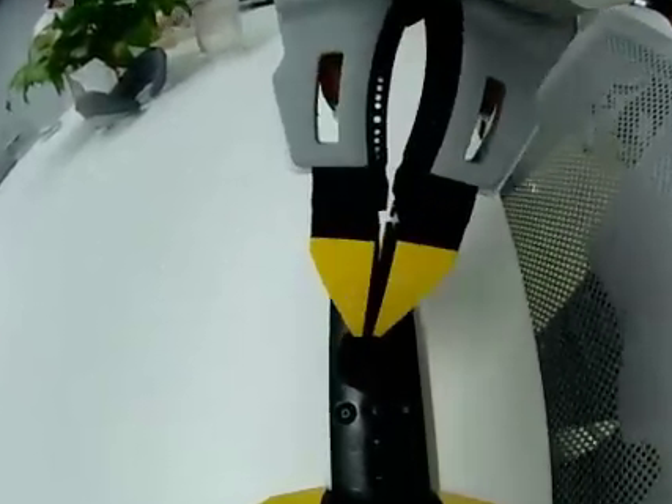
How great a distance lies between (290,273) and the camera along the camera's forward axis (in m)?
0.19

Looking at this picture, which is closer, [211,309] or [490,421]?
[490,421]

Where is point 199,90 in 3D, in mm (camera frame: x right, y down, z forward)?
(-200, -238, 411)

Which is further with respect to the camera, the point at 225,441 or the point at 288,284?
the point at 288,284

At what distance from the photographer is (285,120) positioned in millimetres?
98

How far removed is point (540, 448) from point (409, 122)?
0.27m

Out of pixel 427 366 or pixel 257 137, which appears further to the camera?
pixel 257 137

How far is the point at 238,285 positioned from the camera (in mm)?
191

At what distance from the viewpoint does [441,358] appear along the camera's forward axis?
0.15 meters

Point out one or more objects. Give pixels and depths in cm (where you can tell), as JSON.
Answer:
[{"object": "potted plant", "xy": [109, 16]}, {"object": "white worktop", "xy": [134, 394], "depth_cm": 15.7}, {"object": "black remote", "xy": [378, 457], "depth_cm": 11.5}]

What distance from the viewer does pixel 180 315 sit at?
0.18 meters

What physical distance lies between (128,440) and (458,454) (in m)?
0.18

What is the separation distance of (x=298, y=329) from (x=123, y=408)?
0.12m

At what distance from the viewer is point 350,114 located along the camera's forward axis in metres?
0.09

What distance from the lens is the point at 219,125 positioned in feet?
1.06

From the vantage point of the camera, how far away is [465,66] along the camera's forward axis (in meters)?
0.08

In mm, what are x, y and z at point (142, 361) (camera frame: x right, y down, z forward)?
(-120, 58, 169)

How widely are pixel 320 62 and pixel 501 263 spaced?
0.482ft
